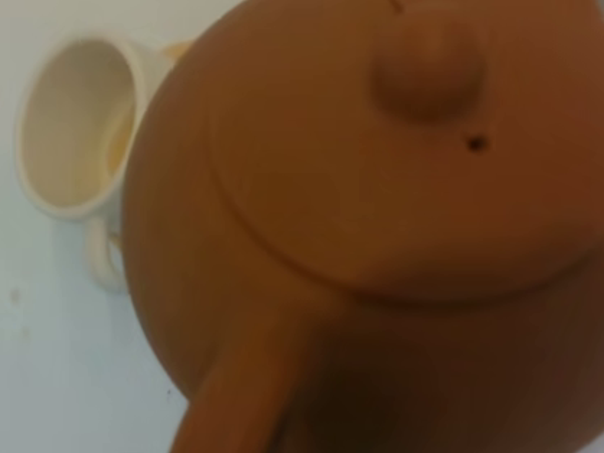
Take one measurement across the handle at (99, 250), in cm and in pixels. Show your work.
Actual span ≈ 2.1 cm
Endpoints: (90, 219), (113, 292)
Span in pixels = √((113 - 90)² + (292 - 219)²) = 77 px
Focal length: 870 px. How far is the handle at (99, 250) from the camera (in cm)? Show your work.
Distance from the camera = focal length × actual span / span in pixels = 870 × 2.1 / 77 = 23.7 cm
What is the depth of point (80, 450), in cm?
29.0
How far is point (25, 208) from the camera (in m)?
0.320
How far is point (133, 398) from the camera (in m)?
0.277
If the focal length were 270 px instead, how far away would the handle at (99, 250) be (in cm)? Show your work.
Distance from the camera = focal length × actual span / span in pixels = 270 × 2.1 / 77 = 7.4 cm
